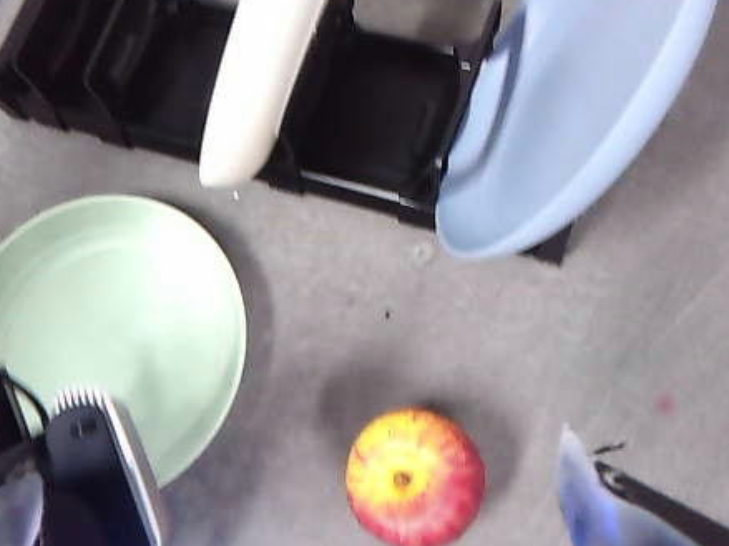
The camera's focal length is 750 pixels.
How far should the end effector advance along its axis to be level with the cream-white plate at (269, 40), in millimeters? That'd be 222 mm.
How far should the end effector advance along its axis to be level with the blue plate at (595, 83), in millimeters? That'd be 249 mm.
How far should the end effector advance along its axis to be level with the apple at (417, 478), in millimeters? That'd be 195 mm.
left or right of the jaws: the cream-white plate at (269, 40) Left, as far as I can tell.
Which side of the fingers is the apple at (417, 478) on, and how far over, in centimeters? I'd say 5.4 cm to the right.
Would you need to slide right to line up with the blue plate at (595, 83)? yes
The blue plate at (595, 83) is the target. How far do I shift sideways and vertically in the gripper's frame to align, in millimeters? Move 134 mm to the right and 49 mm up.
